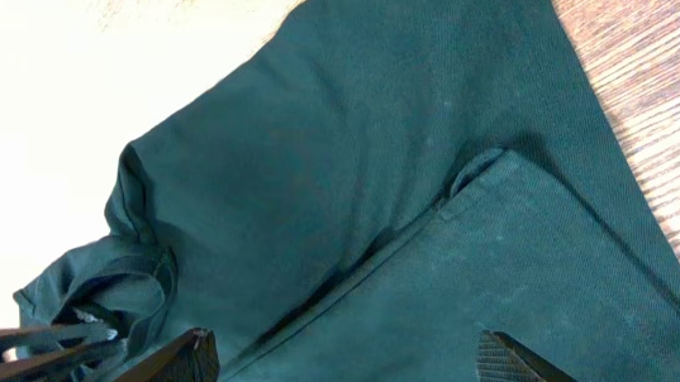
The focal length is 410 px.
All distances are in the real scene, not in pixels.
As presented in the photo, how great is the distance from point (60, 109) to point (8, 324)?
0.307 meters

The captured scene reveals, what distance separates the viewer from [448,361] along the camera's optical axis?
0.238m

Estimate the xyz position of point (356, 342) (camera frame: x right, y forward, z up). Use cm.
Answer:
(1.1, 26.1, -9.7)

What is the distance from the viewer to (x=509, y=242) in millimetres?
209

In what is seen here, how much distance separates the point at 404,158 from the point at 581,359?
0.139 metres

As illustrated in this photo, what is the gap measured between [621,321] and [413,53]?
16.8cm

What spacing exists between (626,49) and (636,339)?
134mm

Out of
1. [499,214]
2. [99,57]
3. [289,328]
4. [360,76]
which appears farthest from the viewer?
[99,57]

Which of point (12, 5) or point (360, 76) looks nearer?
point (360, 76)

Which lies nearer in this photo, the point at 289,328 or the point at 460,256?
the point at 460,256

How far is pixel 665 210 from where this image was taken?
18.0 centimetres

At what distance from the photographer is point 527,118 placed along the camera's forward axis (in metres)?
0.196

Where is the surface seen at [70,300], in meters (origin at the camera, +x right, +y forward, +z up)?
(-0.211, 0.320, -0.086)

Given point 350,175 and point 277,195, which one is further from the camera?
point 277,195

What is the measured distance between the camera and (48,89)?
0.362m

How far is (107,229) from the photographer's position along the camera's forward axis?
0.367 m

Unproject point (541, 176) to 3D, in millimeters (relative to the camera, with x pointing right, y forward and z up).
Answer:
(95, 192, 7)

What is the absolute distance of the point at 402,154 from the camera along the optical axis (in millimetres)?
227

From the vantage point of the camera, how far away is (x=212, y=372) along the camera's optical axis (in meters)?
0.096

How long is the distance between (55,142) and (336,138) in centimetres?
28.8

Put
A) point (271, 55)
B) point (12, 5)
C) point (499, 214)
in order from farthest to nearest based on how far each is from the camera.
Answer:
point (12, 5)
point (271, 55)
point (499, 214)

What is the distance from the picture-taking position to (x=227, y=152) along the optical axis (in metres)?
0.285

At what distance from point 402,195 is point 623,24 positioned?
12.7 centimetres
